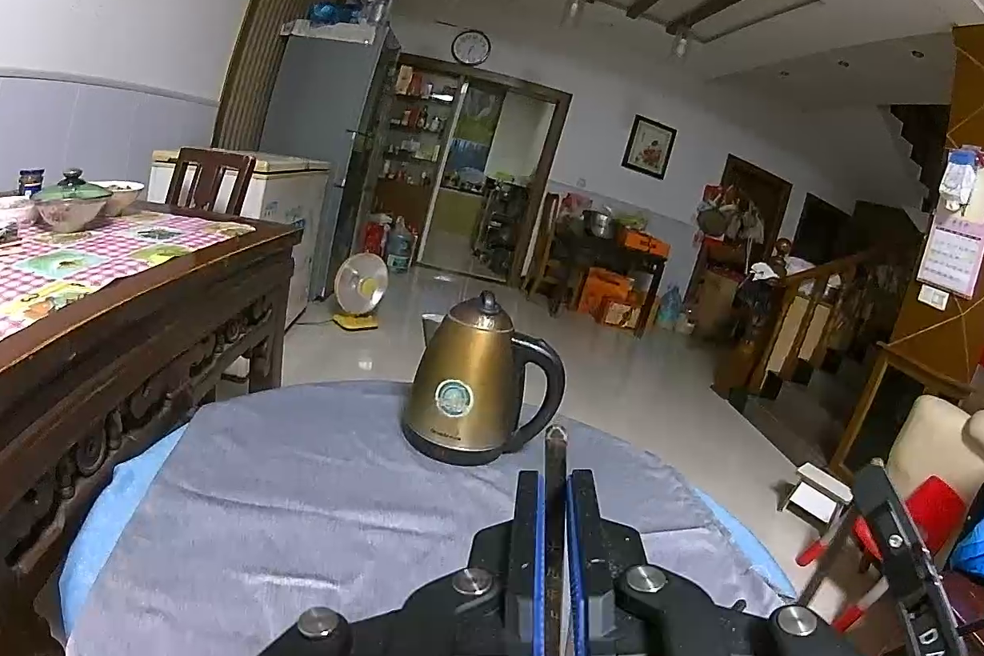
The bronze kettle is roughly 8.3 inches across.
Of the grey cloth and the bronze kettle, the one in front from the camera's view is the grey cloth.
